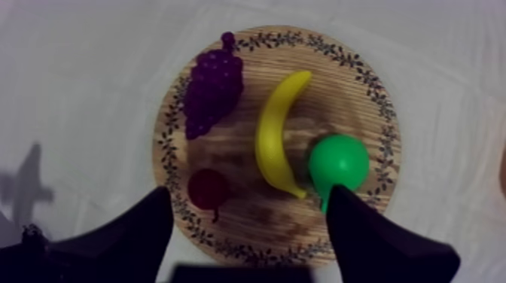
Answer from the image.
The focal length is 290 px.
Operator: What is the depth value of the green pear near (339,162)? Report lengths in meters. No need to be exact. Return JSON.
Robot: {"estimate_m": 0.29}
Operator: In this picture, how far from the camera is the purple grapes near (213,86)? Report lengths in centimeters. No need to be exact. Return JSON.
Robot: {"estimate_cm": 31}
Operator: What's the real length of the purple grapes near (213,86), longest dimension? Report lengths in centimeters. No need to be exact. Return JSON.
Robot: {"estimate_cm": 12}
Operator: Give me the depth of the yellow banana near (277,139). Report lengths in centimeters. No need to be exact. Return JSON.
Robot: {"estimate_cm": 32}
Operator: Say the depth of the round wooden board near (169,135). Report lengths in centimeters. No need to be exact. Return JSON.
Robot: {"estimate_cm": 36}
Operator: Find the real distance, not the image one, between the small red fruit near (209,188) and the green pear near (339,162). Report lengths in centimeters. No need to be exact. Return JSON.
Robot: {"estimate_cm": 14}
